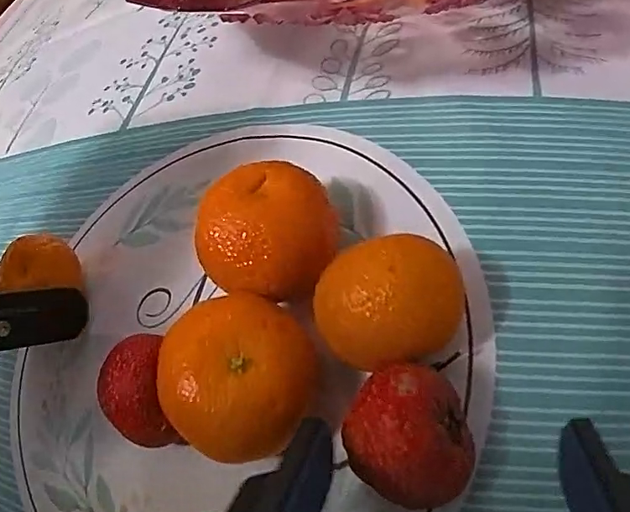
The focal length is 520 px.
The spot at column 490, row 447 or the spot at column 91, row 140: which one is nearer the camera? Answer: The spot at column 490, row 447
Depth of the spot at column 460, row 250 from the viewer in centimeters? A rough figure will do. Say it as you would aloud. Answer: Sixteen centimetres
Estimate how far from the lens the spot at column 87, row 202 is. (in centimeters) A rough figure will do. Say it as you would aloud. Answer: Twenty-four centimetres
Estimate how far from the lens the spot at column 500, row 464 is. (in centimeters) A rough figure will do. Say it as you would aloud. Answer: Twelve centimetres
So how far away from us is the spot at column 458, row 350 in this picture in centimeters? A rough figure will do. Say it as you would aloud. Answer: Fourteen centimetres
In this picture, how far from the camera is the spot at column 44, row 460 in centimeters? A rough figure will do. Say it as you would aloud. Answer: Eighteen centimetres
